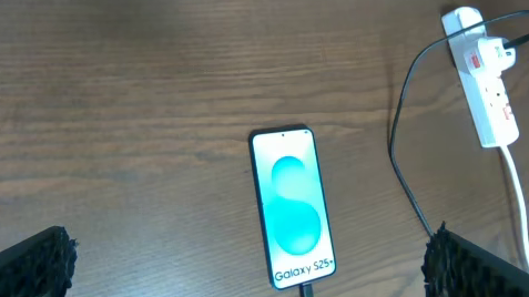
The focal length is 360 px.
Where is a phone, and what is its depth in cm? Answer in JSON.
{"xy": [283, 146], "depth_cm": 38.3}
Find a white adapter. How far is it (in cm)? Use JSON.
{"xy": [482, 58], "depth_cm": 47.4}
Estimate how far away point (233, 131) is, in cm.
37.5
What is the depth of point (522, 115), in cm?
56.7
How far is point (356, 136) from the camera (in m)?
0.43
